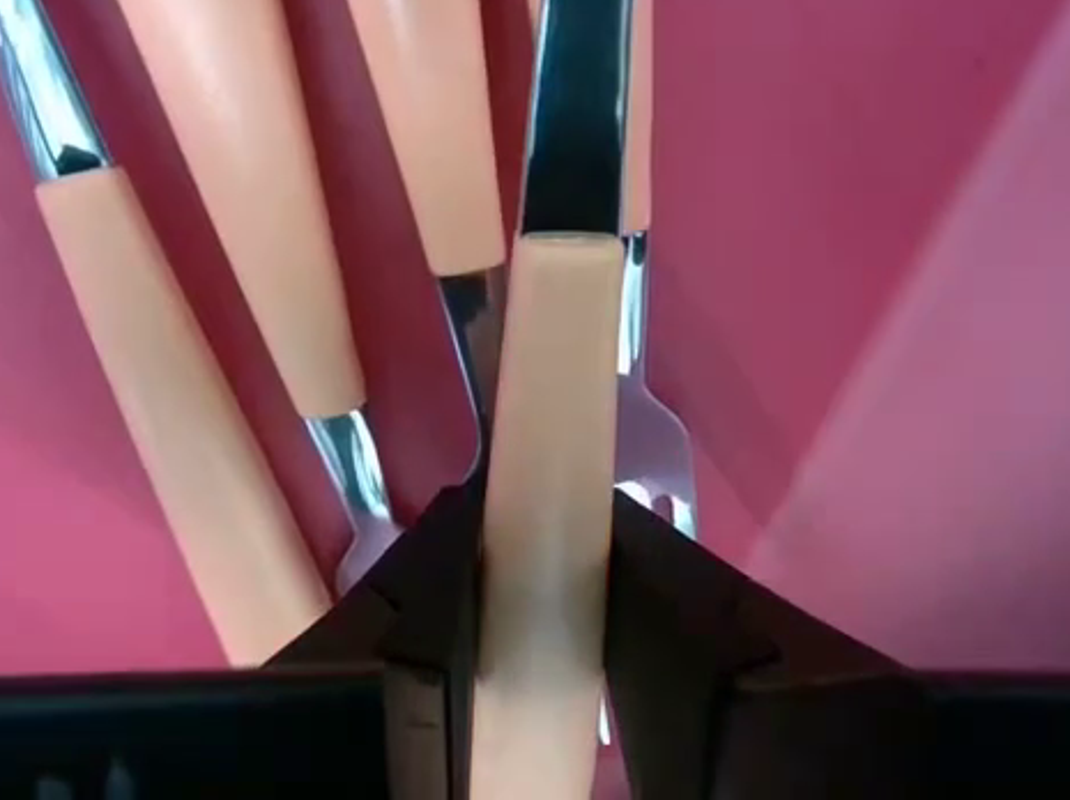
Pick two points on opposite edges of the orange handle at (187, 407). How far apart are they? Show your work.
Actual size: about 1.5 cm
Endpoints: (129, 434), (229, 388)
Size in pixels = sqrt((229 - 129)^2 + (434 - 388)^2) = 110 px
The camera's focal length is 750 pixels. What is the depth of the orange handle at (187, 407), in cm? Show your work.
Depth = focal length * actual size / size in pixels = 750 * 1.5 / 110 = 10.2 cm
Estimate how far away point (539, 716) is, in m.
0.087
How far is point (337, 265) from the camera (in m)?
0.096
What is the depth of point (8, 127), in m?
0.092
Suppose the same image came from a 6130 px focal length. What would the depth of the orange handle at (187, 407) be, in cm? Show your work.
Depth = focal length * actual size / size in pixels = 6130 * 1.5 / 110 = 83.6 cm
